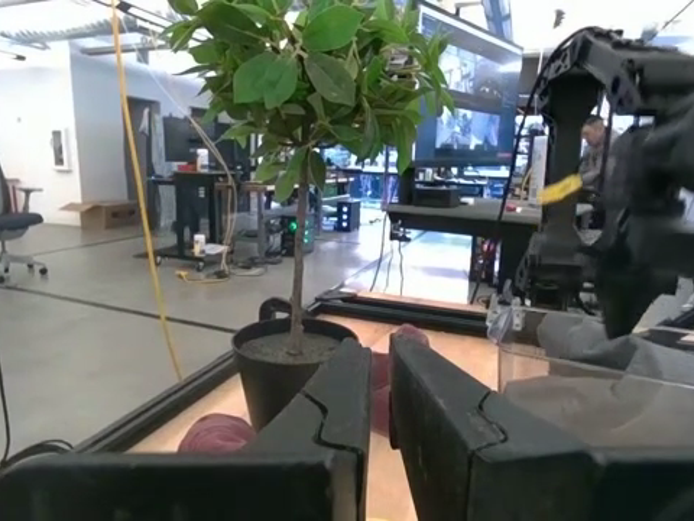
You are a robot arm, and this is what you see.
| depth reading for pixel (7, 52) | 18.0 ft |
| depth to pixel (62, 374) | 8.0 ft |
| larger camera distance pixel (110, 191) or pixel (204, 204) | pixel (110, 191) |
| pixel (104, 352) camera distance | 8.9 ft |
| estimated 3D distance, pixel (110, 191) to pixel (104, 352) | 13.3 ft |
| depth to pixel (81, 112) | 18.7 ft |
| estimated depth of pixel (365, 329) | 2.5 ft |
